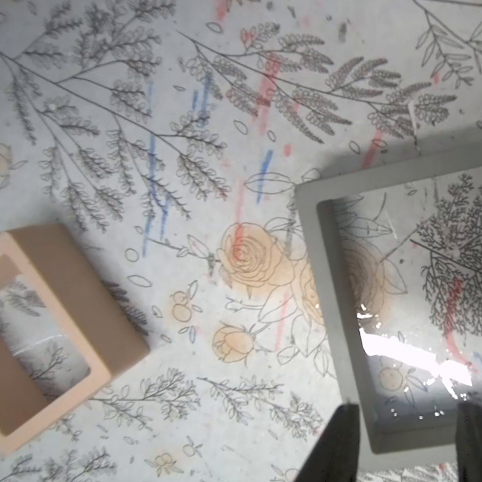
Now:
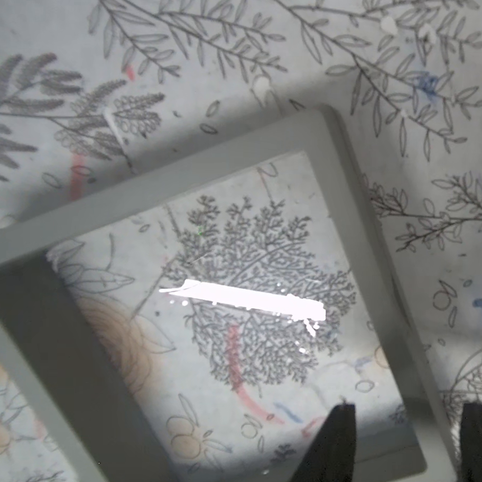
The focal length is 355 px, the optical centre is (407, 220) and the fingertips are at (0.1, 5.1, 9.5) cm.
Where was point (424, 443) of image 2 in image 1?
out of view
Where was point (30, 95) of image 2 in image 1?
[360, 85]
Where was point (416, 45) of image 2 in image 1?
out of view
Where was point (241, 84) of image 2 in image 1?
out of view
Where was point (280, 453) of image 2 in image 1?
[467, 399]
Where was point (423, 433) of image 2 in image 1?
out of view
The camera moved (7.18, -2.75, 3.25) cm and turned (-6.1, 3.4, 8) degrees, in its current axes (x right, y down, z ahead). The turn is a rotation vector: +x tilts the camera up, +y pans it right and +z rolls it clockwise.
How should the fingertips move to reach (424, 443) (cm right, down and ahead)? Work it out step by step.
Same point in image 1: out of view, so can't triangulate
Depth ≈ 10.5 cm
Right of the camera ≈ 0.5 cm
Down from the camera ≈ 6.1 cm
From the fingertips = (right, down, depth) - fingertips = (0.5, 6.1, 10.5) - (0.1, 5.1, 9.5) = (0.4, 1.0, 1.0) cm
Between the fingers? maybe
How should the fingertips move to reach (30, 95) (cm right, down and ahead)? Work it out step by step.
Same point in image 1: (360, 85)
Lens distortion: small
Corrected for the turn = (360, 85) rotated by (6.1, -3.4, -8) degrees = (313, 48)
Shift in x = 313 - 30 = 283 px
Pixels from centre = 313 - 407 = -94 px
Depth = (focal length · move right - pixels from centre · move ahead) / shift = (355 · 7.18 - (-94) · 3.25) / 283 = (2548.9 - (-305.5)) / 283 = 2854.4 / 283 = 10.1 cm
Right of the camera ≈ -10.8 cm
Down from the camera ≈ -3.3 cm
From the fingertips = (right, down, depth) - fingertips = (-10.8, -3.3, 10.1) - (0.1, 5.1, 9.5) = (-10.9, -8.4, 0.6) cm
Between the fingers? no
